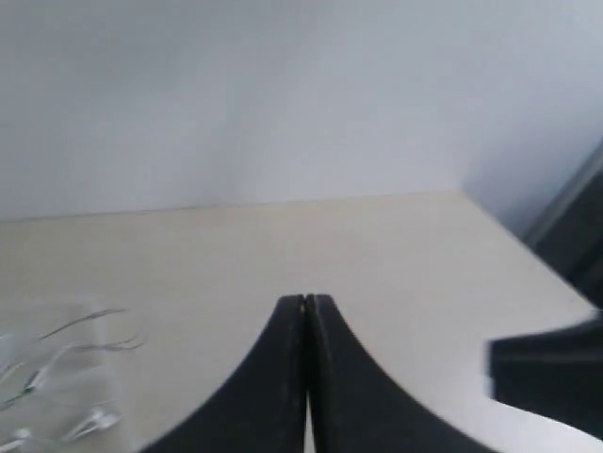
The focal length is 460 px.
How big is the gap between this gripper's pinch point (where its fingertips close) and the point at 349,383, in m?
0.044

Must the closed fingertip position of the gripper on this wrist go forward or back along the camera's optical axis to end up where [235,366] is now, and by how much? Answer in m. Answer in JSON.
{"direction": "forward", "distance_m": 0.368}

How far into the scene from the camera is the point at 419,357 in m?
0.591

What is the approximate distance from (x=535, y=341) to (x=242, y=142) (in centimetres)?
45.5

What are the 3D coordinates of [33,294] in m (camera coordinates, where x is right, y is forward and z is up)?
(-0.272, 0.478, -0.091)

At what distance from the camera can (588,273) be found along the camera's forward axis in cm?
233.8

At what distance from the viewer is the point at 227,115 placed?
586mm

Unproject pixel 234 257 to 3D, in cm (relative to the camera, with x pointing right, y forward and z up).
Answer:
(-8.8, 62.5, -7.0)

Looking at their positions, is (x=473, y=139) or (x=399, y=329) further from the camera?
(x=473, y=139)

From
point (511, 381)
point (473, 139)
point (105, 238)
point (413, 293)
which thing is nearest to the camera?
point (511, 381)

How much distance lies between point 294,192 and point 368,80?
0.213 m

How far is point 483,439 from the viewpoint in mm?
520

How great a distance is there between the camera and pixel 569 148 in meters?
1.155

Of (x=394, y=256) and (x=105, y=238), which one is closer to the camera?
(x=105, y=238)

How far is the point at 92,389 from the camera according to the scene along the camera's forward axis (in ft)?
1.377

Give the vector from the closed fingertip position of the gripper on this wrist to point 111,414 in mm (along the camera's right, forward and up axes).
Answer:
(-165, 287, -150)

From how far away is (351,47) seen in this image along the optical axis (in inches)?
23.93

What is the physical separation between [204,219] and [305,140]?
187mm

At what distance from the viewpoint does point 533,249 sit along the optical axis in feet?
4.860

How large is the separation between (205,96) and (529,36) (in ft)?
1.838

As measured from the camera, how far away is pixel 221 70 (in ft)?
1.762

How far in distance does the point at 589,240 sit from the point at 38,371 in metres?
3.158

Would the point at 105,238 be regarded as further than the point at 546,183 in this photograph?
No

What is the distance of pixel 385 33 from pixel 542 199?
894 mm

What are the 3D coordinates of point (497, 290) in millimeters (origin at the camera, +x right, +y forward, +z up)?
(328, 776, -141)

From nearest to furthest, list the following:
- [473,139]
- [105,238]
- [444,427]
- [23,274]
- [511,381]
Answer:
[444,427], [511,381], [23,274], [105,238], [473,139]

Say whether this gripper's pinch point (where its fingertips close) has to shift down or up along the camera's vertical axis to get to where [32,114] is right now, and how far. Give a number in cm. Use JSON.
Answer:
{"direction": "up", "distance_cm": 12.3}
